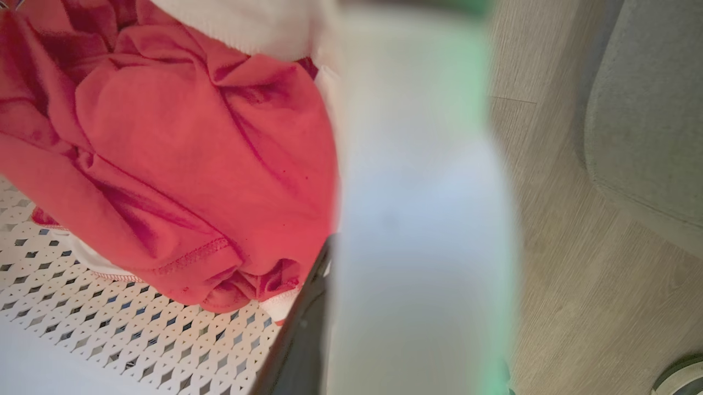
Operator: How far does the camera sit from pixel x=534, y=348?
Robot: around 48.3 cm
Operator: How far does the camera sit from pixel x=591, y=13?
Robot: around 29.6 cm
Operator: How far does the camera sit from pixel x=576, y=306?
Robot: around 44.0 cm
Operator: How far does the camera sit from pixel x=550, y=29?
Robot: around 31.0 cm
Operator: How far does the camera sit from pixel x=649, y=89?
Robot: around 16.9 cm
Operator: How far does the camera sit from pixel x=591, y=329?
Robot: around 45.2 cm
